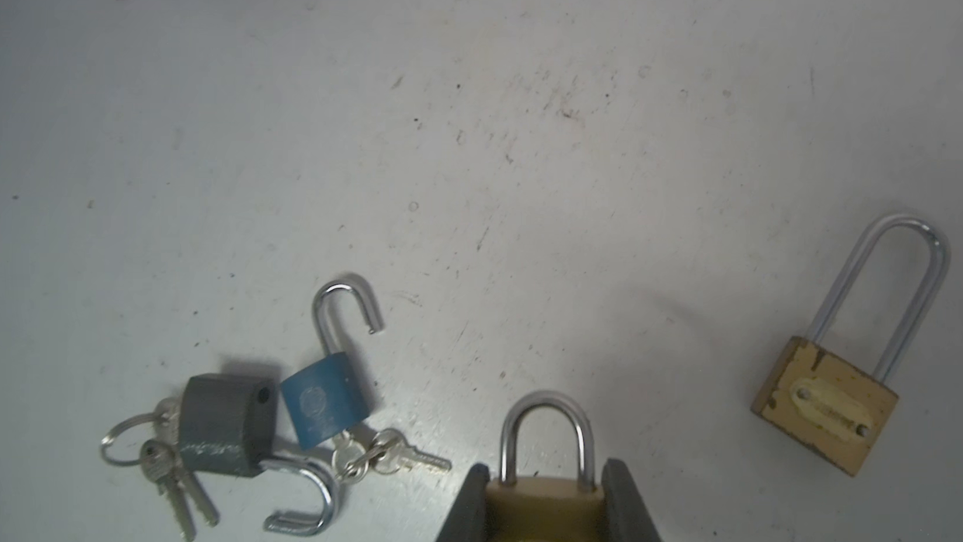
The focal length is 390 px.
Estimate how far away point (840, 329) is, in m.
0.119
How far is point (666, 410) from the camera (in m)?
0.126
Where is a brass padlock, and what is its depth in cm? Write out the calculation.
Location: (822, 400)
Edges: (802, 442), (930, 224)
Span in the image = √((930 − 802)² + (442 − 224)²) = 253 px
True span ≈ 7.4 cm
Distance = focal length × true span ÷ span in the image = 390 × 7.4 ÷ 253 = 11.4 cm
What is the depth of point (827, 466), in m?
0.117
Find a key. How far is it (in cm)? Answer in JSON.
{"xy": [402, 456], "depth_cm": 13.8}
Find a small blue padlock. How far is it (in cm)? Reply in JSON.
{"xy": [328, 405], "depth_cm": 13.5}
